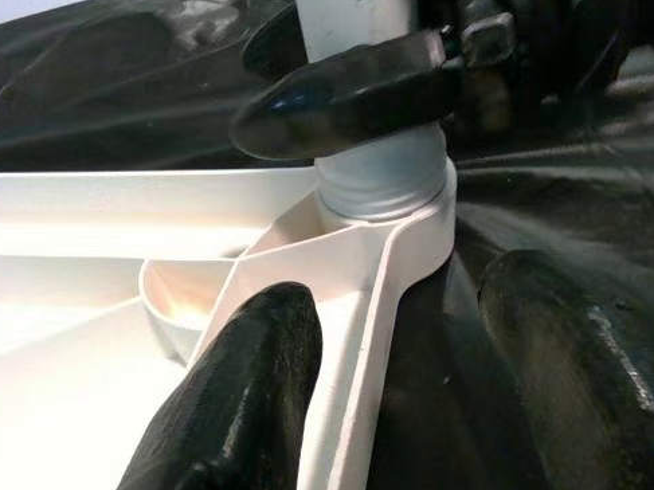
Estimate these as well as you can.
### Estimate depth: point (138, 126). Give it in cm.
30.9 cm

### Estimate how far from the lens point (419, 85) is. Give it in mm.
143 mm

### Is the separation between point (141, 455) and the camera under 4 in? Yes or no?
yes

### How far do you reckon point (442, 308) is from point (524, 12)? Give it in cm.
9.8 cm

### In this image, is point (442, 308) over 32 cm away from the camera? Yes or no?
no

